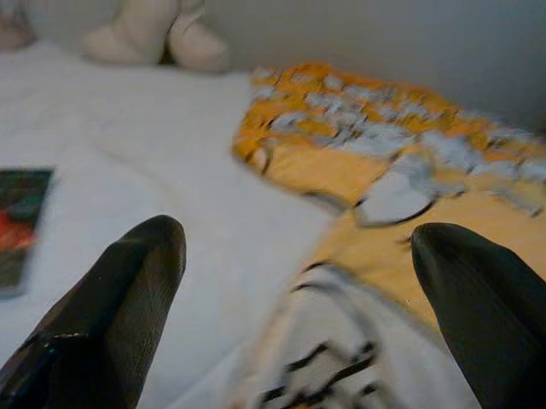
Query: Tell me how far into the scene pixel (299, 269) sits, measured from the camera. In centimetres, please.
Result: 33.3
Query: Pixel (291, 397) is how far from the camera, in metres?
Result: 0.253
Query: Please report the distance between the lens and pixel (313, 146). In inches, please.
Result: 24.5
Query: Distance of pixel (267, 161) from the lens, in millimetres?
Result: 536
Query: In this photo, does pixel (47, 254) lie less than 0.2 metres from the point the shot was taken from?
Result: No.
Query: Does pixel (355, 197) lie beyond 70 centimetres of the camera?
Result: No.
